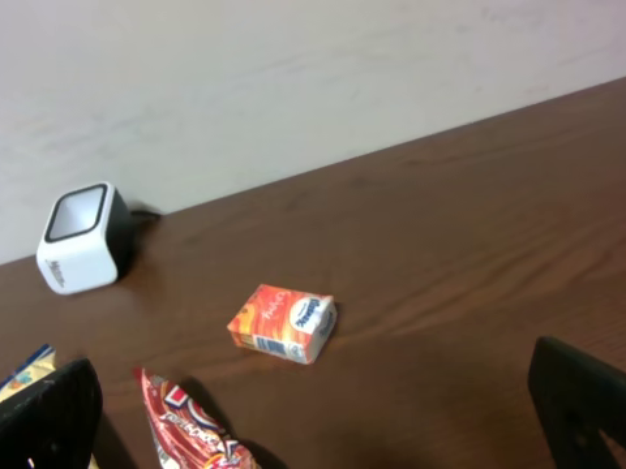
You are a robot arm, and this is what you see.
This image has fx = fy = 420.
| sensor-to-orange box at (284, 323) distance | 31.6 cm. |
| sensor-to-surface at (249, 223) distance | 52.2 cm. |
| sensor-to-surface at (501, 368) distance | 27.2 cm. |
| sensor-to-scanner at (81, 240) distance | 46.1 cm. |
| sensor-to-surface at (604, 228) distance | 35.6 cm. |
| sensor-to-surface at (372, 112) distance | 56.9 cm. |
